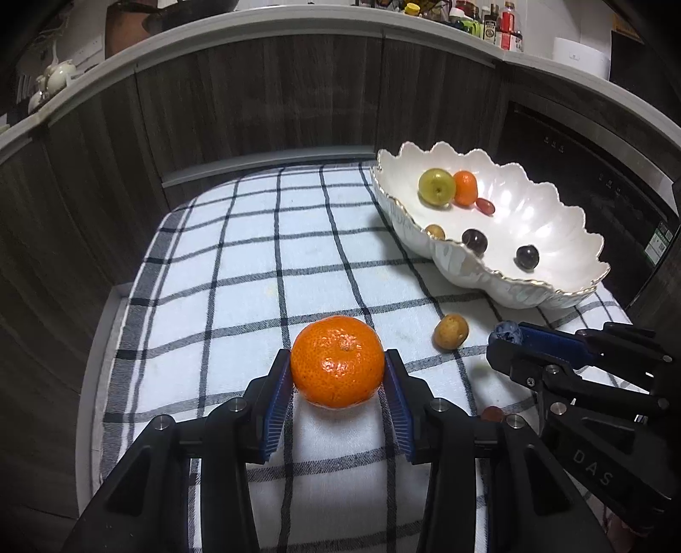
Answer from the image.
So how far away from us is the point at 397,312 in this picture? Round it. 0.20m
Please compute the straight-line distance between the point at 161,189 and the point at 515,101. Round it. 1.01m
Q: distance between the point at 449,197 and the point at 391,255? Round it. 0.12m
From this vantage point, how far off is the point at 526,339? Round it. 0.13m
